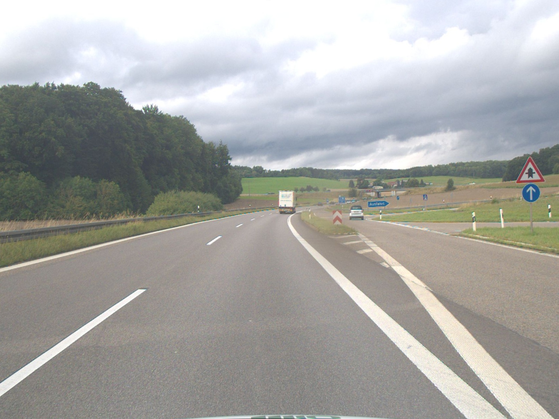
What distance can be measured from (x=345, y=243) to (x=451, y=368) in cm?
1783

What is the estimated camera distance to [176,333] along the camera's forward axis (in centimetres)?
687

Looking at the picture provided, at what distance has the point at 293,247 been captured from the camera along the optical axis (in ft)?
69.1

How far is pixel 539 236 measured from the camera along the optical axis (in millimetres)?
21500

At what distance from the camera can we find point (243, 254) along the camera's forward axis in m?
18.1

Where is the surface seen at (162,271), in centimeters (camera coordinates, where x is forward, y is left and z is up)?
(1312, 272, -138)

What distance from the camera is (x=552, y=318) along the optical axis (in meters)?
7.86

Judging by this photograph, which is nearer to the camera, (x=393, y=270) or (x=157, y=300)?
(x=157, y=300)

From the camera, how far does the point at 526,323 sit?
24.8 ft

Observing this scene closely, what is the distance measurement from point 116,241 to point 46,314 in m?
15.6

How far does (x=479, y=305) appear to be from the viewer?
29.2ft

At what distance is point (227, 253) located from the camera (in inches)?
706

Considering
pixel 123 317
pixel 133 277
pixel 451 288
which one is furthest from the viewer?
pixel 133 277

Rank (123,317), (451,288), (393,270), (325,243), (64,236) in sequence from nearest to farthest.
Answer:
(123,317), (451,288), (393,270), (64,236), (325,243)

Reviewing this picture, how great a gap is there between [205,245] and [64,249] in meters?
5.41

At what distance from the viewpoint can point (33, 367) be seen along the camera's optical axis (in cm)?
526

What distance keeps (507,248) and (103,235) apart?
15251 millimetres

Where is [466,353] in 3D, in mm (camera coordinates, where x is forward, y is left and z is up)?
(6022, -1978, -1455)

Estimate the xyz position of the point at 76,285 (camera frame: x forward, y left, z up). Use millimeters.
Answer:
(10564, 3829, -1370)

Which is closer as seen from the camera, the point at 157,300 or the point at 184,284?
the point at 157,300

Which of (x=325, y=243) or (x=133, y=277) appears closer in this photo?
(x=133, y=277)

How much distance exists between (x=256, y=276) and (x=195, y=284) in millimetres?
1735

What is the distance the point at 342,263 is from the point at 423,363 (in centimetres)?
951
